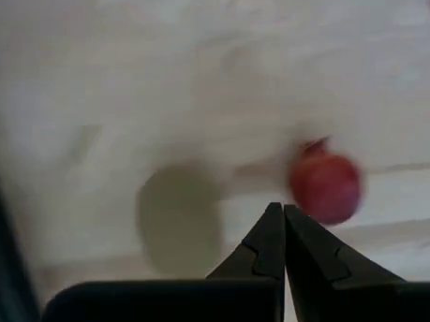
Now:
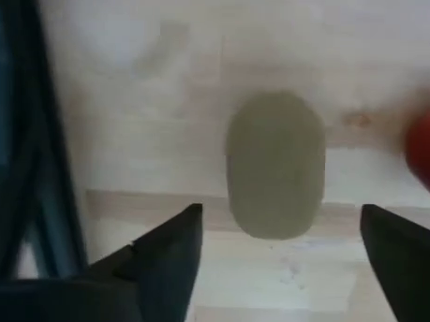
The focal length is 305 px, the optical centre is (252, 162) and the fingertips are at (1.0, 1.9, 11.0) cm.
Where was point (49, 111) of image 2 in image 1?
out of view
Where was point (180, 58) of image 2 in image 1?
[98, 147]
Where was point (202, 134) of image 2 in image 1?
[123, 204]
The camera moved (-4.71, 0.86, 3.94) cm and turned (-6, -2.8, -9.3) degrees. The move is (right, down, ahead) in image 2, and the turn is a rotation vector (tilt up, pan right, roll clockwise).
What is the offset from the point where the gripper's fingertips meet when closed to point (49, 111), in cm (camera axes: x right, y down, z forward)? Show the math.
Same point in image 1: out of view, so can't triangulate
Depth by eye ~ 15.0 cm
Right of the camera ~ -10.2 cm
Down from the camera ~ -2.5 cm
From the fingertips = (right, down, depth) - fingertips = (-10.2, -2.5, 15.0) - (1.0, 1.9, 11.0) = (-11.2, -4.4, 4.0) cm
Would the fingertips close on that exact spot? no
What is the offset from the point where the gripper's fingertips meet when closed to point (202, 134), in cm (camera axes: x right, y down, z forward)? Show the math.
Same point in image 1: (123, 204)
Lens distortion: small
With the camera's turn undone = (123, 204) rotated by (6, 2.8, 9.3) degrees = (138, 152)
Disparity in x = 138 - 202 = -64 px
Pixels from centre = 138 - 252 = -114 px
Depth = (focal length * move right - pixels from centre * move ahead) / disparity = (305 * (-4.71) - (-114) * 3.94) / (-64) = (-1436.55 - (-449.16)) / (-64) = -987.39 / (-64) = 15.4 cm
Right of the camera = (x - centre x) * depth / focal length = (202 - 252) * 15.4 / 305 = -2.5 cm
Down from the camera = (y - centre y) * depth / focal length = (134 - 162) * 15.4 / 305 = -1.4 cm
From the fingertips = (right, down, depth) - fingertips = (-2.5, -1.4, 15.4) - (1.0, 1.9, 11.0) = (-3.5, -3.3, 4.4) cm
Would the fingertips close on that exact spot? no
